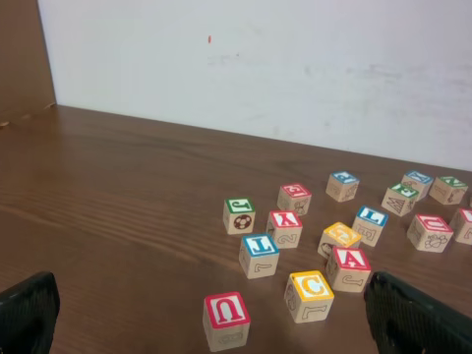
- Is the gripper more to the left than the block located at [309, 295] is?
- Yes.
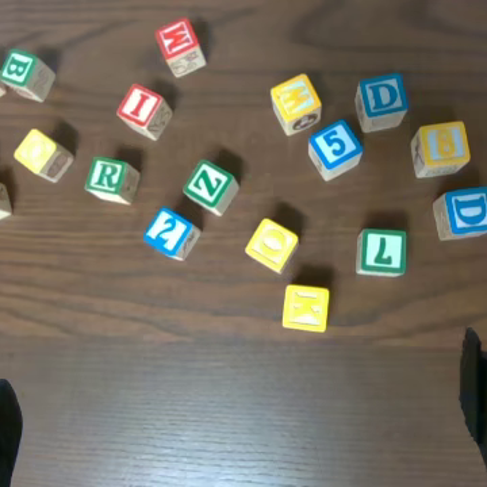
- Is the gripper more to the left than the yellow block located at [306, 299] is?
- Yes.
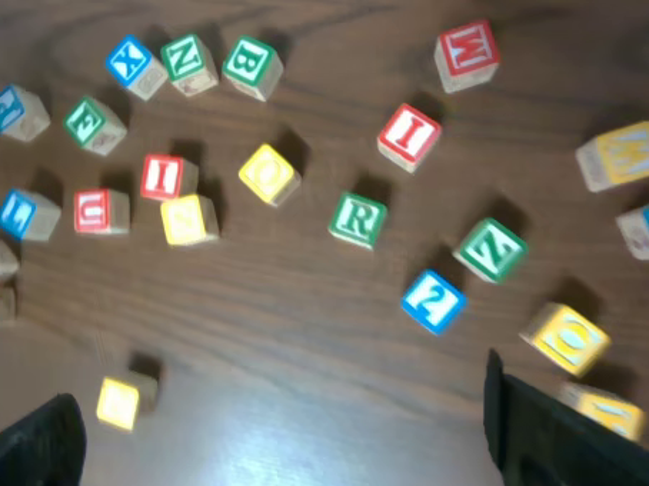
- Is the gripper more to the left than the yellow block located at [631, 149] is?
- Yes.
